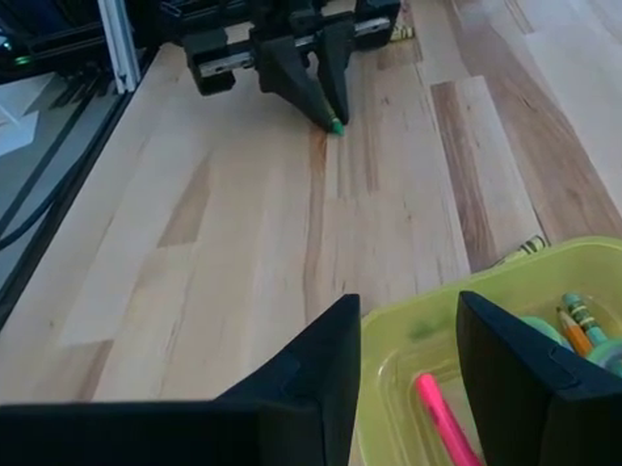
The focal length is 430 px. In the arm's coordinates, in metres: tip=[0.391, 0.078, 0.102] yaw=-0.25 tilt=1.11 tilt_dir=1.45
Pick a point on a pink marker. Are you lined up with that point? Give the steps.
Pink marker: pixel (444, 419)
Spot straight below the gripper: (448, 429)
Offset right in the picture ≈ -0.001 m
Offset up in the picture ≈ 0.004 m
Picture right, in the arm's axes = (cos(yaw), sin(yaw)) = (cos(-0.25), sin(-0.25)) = (0.969, -0.247)
Picture up, in the arm's axes = (-sin(yaw), cos(yaw)) = (0.247, 0.969)
Move = offset right × picture right + offset up × picture up = -0.001 × (0.969, -0.247) + 0.004 × (0.247, 0.969) = (0.000, 0.004) m
Target = tip + move = (0.391, 0.078) + (0.000, 0.004) = (0.391, 0.082) m
Distance to move = √(0.000² + 0.004²) = 0.004 m
Lined up (within 0.02 m)? 0.004 < 0.02, so yes
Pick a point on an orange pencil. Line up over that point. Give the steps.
Orange pencil: pixel (580, 341)
Spot straight below the gripper: (448, 429)
Offset right in the picture ≈ 0.063 m
Offset up in the picture ≈ 0.034 m
Picture right, in the arm's axes = (cos(yaw), sin(yaw)) = (cos(-0.25), sin(-0.25)) = (0.969, -0.247)
Picture up, in the arm's axes = (-sin(yaw), cos(yaw)) = (0.247, 0.969)
Move = offset right × picture right + offset up × picture up = 0.063 × (0.969, -0.247) + 0.034 × (0.247, 0.969) = (0.069, 0.017) m
Target = tip + move = (0.391, 0.078) + (0.069, 0.017) = (0.460, 0.095) m
Distance to move = √(0.069² + 0.017²) = 0.071 m
Already lined up (within 0.02 m)? 0.071 ≥ 0.02, so no
